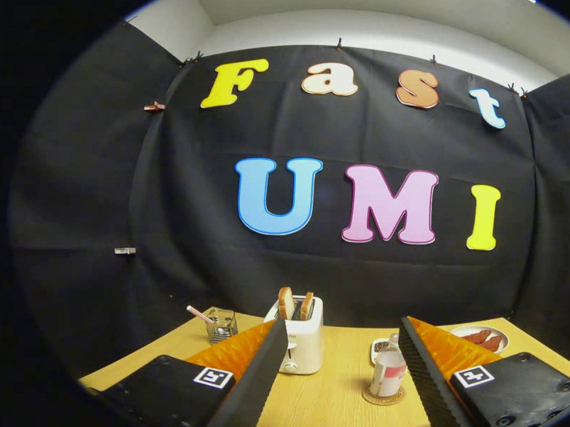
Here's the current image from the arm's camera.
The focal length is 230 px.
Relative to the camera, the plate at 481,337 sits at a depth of 39.9 centimeters.
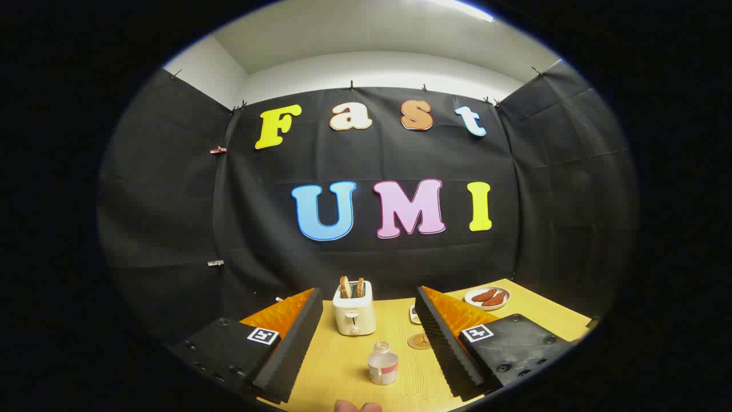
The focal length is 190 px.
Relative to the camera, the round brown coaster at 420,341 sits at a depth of 40.4 centimeters.
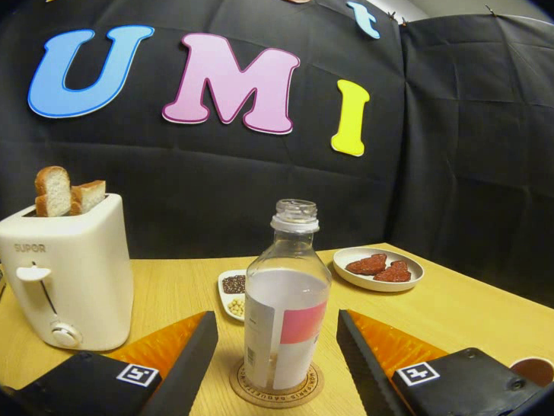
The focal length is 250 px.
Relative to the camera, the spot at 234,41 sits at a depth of 50.9 centimeters.
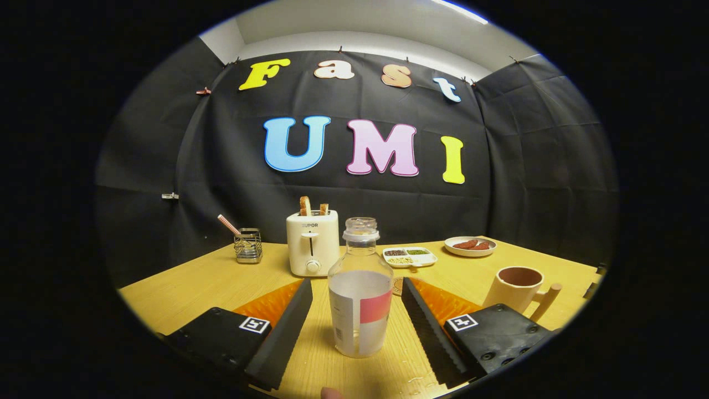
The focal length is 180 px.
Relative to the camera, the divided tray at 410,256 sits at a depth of 50.8 centimeters.
